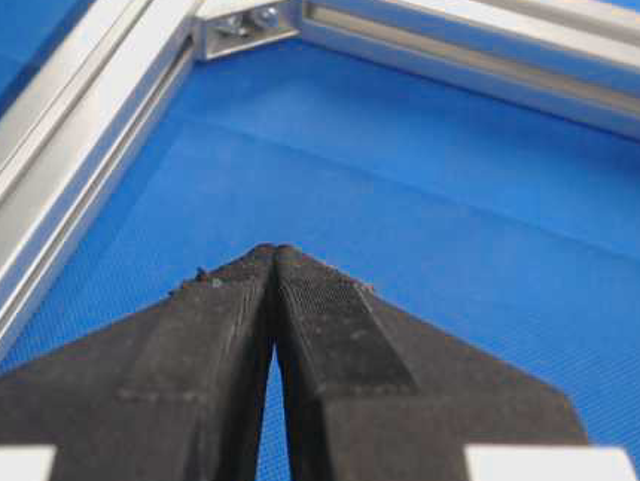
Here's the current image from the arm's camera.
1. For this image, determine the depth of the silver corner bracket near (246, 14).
12.2 in
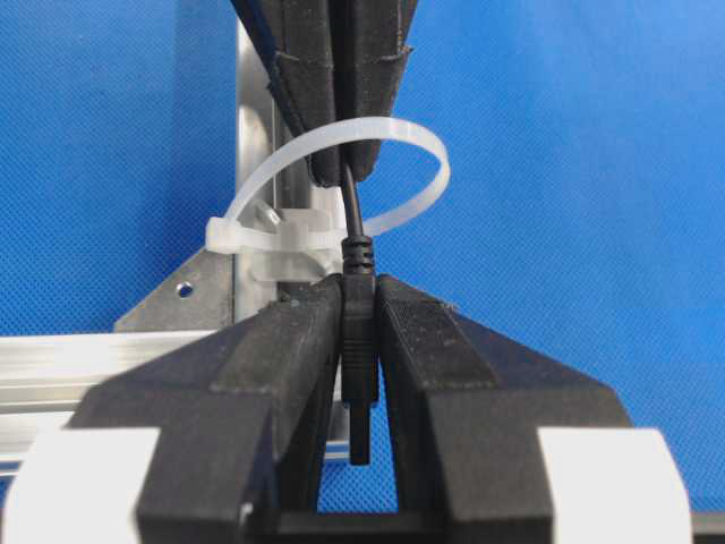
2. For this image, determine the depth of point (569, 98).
9.7 in
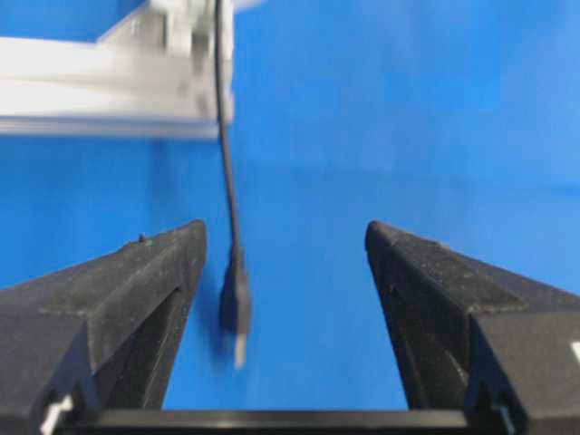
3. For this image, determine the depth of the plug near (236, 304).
9.5 in
